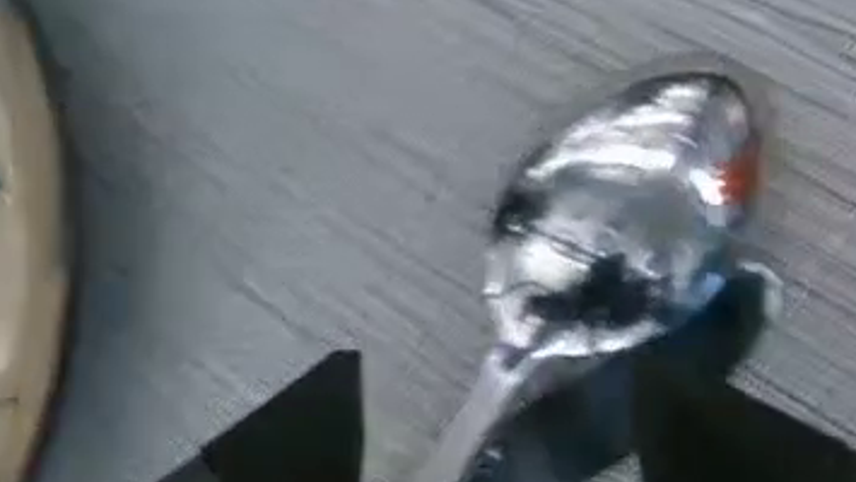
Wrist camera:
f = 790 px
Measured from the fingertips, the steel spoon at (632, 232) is 47 millimetres away.
